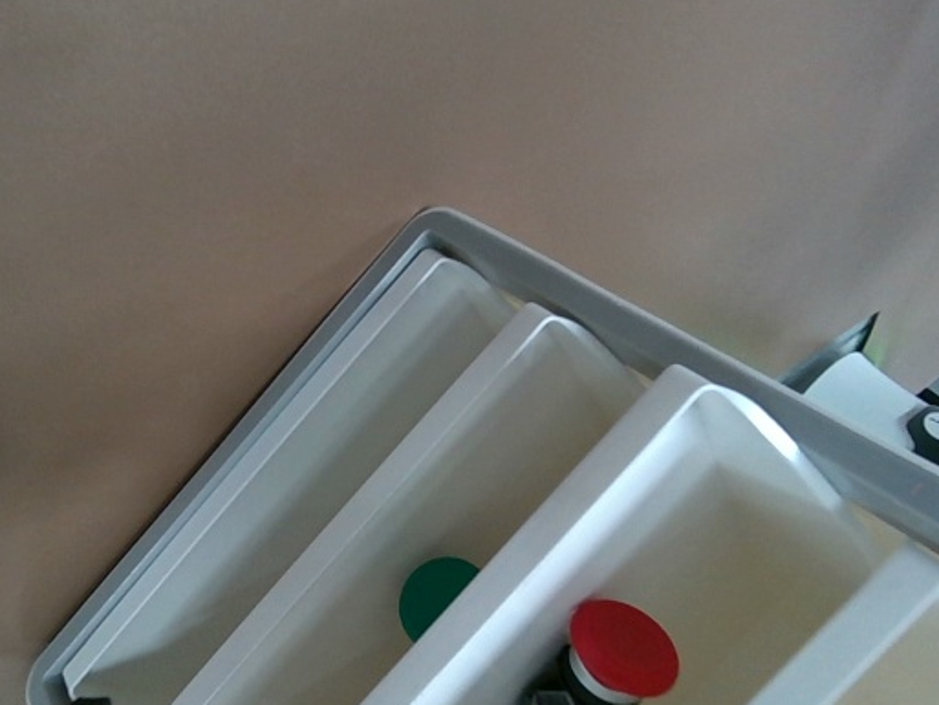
(1) Which vertical rule-of-thirds line is the small red-capped push button seen at [619, 645] farther from: right or left?
Solution: left
(2) If the robot kept only the right half of the image, would the small red-capped push button seen at [619, 645] still be visible?
Solution: yes
